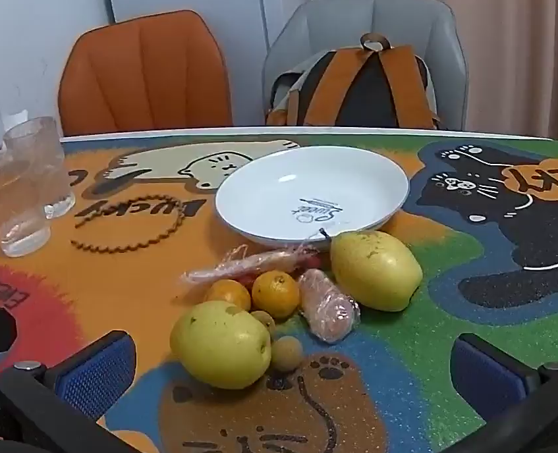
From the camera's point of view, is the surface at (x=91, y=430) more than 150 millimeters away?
Nope.
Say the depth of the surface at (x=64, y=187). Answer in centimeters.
62.6 centimeters.
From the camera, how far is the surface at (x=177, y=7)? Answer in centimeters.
130.8 centimeters.
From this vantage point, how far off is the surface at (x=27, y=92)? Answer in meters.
1.119 meters.
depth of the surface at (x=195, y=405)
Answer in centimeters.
34.4 centimeters.
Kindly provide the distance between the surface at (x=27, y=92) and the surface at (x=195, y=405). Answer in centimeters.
108.3 centimeters.
